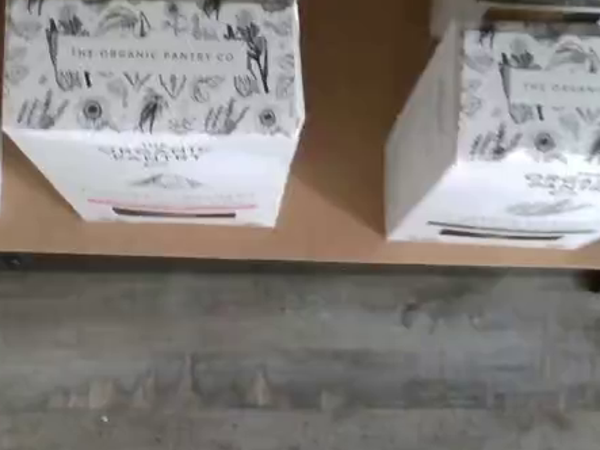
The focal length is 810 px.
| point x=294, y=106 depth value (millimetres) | 336 |
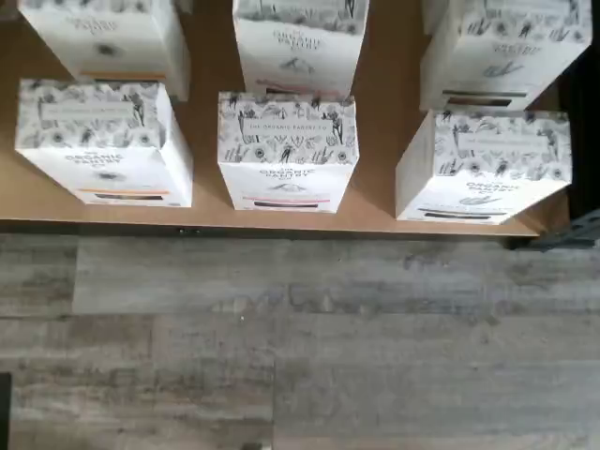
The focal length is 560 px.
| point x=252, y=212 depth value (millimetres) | 656 |
